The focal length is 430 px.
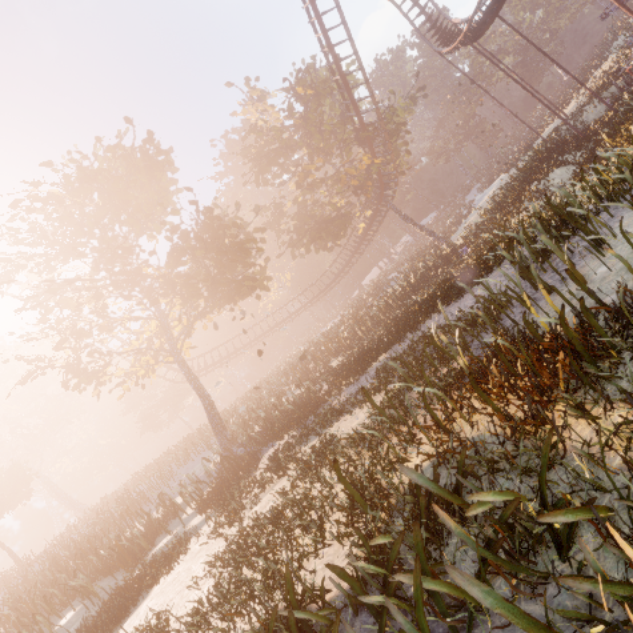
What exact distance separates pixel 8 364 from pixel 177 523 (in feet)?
141

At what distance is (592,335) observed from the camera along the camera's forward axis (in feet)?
14.7

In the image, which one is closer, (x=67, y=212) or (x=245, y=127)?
(x=67, y=212)

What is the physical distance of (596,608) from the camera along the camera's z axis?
246 centimetres

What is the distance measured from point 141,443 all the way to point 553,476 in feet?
272

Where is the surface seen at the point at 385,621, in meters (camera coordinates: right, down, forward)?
(0.59, 2.47, 3.63)

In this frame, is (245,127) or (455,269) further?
(245,127)

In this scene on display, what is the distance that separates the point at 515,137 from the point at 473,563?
3021 inches

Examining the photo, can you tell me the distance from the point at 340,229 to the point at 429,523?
30.7 meters

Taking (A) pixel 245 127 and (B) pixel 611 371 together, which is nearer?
(B) pixel 611 371

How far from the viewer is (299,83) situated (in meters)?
31.1

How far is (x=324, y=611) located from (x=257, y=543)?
156 inches

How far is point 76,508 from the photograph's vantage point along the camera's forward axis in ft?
172

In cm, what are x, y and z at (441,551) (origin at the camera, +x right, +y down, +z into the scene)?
(115, 211, 393)

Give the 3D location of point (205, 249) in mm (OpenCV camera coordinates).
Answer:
(-4336, -2738, 17462)

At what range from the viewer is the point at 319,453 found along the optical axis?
9.87m

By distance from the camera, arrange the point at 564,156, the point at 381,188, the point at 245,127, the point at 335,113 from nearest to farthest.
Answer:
1. the point at 564,156
2. the point at 381,188
3. the point at 335,113
4. the point at 245,127

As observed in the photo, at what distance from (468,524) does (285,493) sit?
20.7 feet

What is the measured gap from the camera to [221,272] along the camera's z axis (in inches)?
735

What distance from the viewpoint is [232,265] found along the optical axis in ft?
63.1

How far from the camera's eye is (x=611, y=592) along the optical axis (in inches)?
84.2

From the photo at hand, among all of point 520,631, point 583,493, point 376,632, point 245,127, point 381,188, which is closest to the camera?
point 520,631

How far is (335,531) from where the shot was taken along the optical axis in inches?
251
